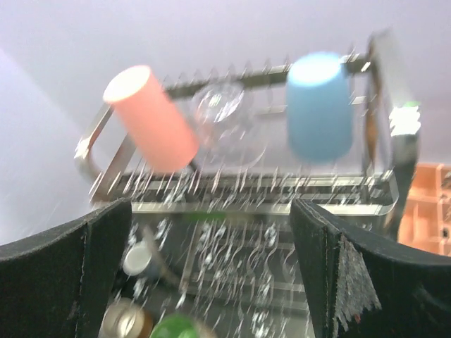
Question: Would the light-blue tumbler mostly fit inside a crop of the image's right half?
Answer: Yes.

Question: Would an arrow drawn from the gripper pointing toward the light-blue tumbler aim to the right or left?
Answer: Right.

